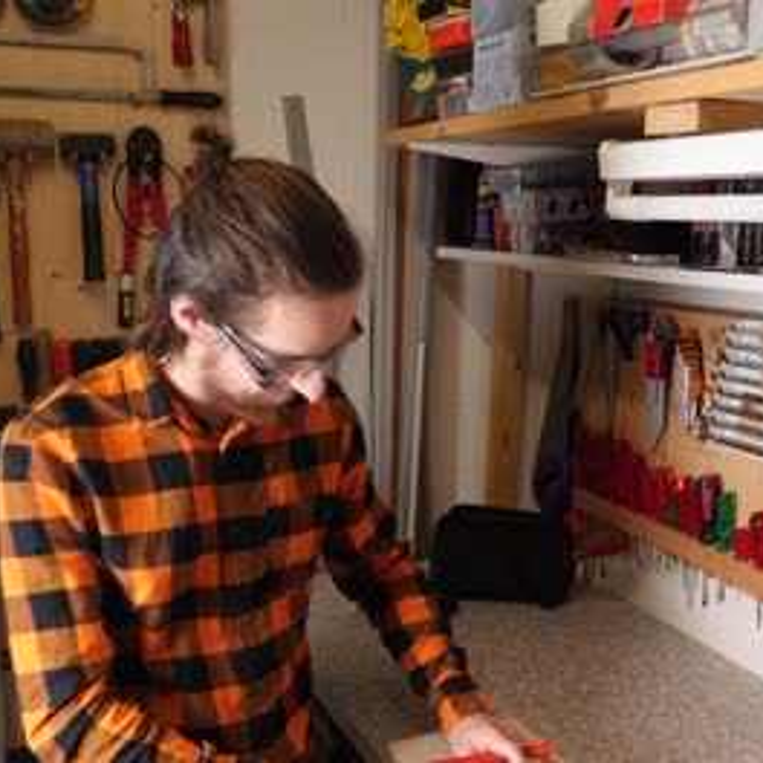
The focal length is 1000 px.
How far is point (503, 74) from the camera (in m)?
1.502
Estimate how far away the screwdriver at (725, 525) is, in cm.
158.8
